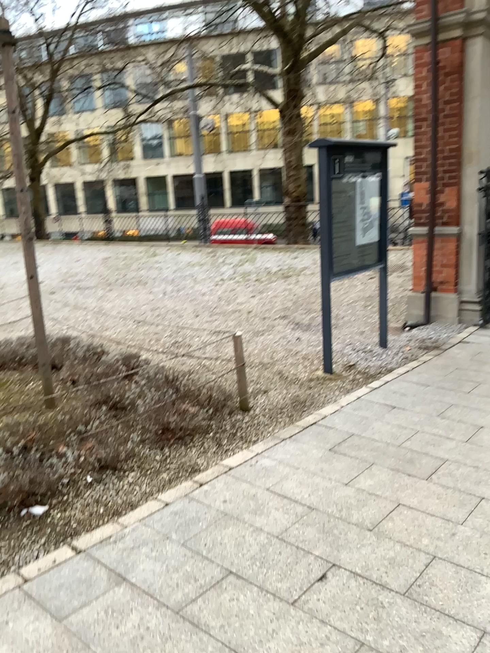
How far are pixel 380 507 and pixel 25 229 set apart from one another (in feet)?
9.10

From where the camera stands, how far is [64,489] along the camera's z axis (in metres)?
2.83

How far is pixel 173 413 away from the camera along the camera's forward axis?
11.8 ft

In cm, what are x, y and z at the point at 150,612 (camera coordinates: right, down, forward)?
(-33, 105, 195)

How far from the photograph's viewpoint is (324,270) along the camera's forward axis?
4648 millimetres

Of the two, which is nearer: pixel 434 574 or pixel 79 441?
pixel 434 574

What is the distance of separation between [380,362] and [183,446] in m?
2.27

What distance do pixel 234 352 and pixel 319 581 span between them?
7.01 ft

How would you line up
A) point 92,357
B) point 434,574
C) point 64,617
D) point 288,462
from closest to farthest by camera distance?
point 64,617 < point 434,574 < point 288,462 < point 92,357

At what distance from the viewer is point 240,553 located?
229 centimetres

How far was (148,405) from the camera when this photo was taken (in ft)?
11.8

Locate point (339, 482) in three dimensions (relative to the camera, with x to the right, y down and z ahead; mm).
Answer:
(502, 856, 2852)

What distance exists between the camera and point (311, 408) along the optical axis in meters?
3.97

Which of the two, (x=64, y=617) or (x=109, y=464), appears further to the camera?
(x=109, y=464)

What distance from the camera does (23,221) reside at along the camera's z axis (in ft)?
11.8

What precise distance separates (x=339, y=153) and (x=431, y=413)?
2.35 meters

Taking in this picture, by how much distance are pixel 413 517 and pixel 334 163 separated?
3.18 meters

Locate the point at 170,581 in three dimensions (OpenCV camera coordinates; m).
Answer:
(-0.29, 1.03, 2.13)

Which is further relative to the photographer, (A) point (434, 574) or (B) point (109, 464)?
(B) point (109, 464)

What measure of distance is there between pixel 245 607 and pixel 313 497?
846 millimetres

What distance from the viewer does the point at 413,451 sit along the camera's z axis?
125 inches

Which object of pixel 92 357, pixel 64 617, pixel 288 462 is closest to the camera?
pixel 64 617

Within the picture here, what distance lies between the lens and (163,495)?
2807 millimetres
